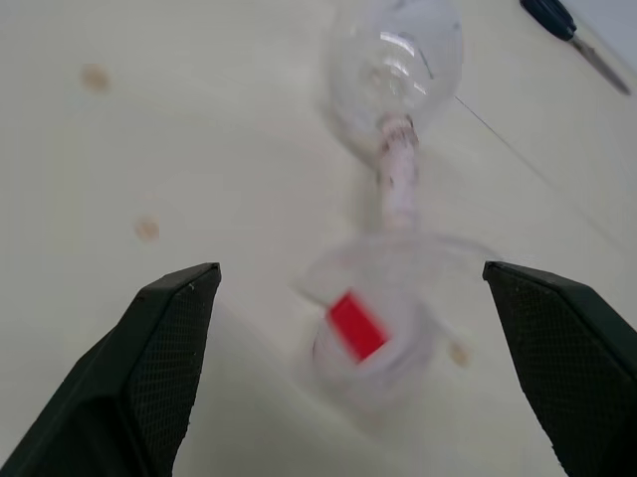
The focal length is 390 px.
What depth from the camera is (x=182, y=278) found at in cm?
8.4

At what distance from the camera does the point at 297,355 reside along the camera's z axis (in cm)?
15.2

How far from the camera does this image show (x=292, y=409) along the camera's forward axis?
0.140 meters

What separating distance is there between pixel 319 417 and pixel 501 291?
8.4 cm

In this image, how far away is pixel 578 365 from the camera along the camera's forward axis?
0.068 metres

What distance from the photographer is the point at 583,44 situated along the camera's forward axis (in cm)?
52.8

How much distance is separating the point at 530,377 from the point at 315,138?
160 millimetres

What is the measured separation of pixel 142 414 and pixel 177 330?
0.017 metres

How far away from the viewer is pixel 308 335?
0.157 metres

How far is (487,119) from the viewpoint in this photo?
0.992 feet

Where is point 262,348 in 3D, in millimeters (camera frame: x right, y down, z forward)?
(-19, 41, 146)

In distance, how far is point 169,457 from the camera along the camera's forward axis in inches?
2.72

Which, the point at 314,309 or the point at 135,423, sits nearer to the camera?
the point at 135,423

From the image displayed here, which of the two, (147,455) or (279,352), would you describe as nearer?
(147,455)

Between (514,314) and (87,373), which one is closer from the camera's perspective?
(87,373)

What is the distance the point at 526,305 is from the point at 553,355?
0.013m

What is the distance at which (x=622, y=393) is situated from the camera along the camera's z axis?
0.200 feet

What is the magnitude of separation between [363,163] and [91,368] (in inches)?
7.09

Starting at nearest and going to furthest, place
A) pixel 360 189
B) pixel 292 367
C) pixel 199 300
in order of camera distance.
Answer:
pixel 199 300, pixel 292 367, pixel 360 189

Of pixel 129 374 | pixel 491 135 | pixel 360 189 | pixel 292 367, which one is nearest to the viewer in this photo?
pixel 129 374

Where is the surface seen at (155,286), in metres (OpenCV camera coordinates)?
(-0.031, 0.010, 0.078)

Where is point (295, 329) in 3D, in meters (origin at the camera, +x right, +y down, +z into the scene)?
(-0.008, 0.036, 0.156)
